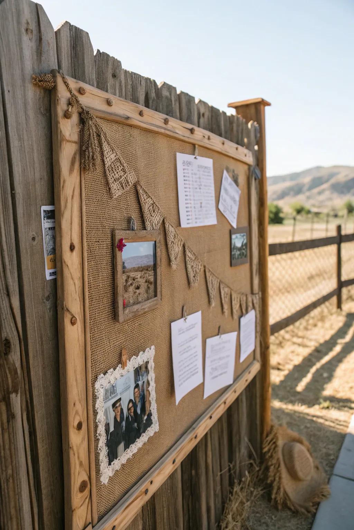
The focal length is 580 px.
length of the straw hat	0.39 metres
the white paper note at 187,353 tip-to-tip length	0.27 metres
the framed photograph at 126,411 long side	0.33 metres
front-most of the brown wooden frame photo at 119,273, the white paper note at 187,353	the brown wooden frame photo
